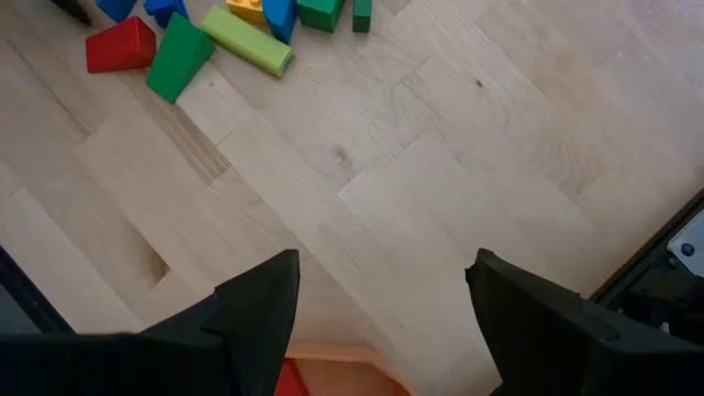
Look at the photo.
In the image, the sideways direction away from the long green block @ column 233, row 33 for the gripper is right.
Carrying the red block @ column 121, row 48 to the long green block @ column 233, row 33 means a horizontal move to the right in the frame.
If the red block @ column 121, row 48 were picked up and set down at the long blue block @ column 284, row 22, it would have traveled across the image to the right.
